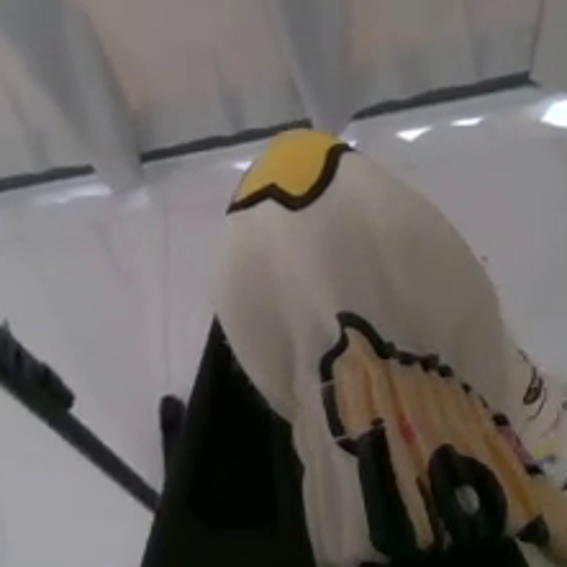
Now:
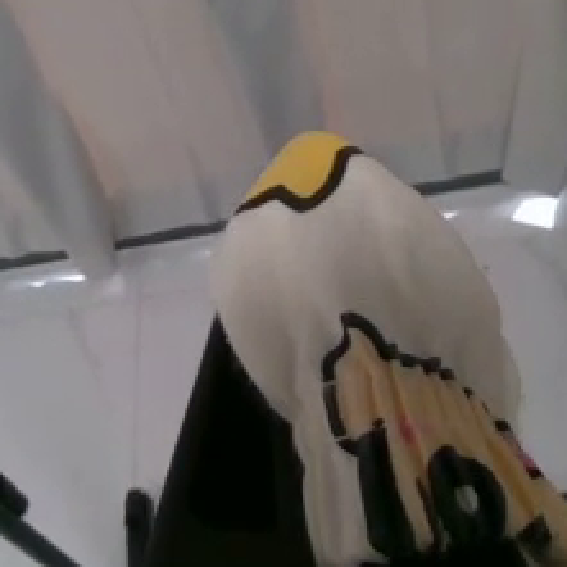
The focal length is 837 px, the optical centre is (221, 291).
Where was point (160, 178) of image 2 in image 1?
[184, 88]
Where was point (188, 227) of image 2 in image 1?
[213, 138]
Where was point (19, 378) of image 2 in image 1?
[48, 292]
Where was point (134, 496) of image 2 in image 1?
[169, 402]
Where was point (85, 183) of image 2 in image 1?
[109, 94]
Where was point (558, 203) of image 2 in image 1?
out of view
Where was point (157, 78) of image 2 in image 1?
out of view
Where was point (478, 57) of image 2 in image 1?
out of view
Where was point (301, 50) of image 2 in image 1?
out of view
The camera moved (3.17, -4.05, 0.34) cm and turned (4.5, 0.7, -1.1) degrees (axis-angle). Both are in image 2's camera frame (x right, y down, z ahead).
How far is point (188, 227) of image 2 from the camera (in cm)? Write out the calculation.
Match in image 1: (213, 138)
Lens distortion: small
With the camera's turn undone = (213, 138) rotated by (-4.5, -0.7, 1.1) degrees = (205, 205)
Parallax in y = 205 - 227 = -22 px
Pixels from centre = 205 - 291 = -86 px
Depth = (focal length * move down - pixels from centre * move ahead) / parallax = (837 * (-4.05) - (-86) * 0.34) / (-22) = (-3389.85 - (-29.24)) / (-22) = -3360.61 / (-22) = 152.8 cm
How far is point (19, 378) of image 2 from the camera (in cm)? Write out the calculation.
Match in image 1: (48, 292)
Lens distortion: small
With the camera's turn undone = (48, 292) rotated by (-4.5, -0.7, 1.1) degrees = (36, 355)
Parallax in y = 355 - 378 = -23 px
Pixels from centre = 355 - 291 = 64 px
Depth = (focal length * move down - pixels from centre * move ahead) / parallax = (837 * (-4.05) - 64 * 0.34) / (-23) = (-3389.85 - 21.76) / (-23) = -3411.61 / (-23) = 148.3 cm
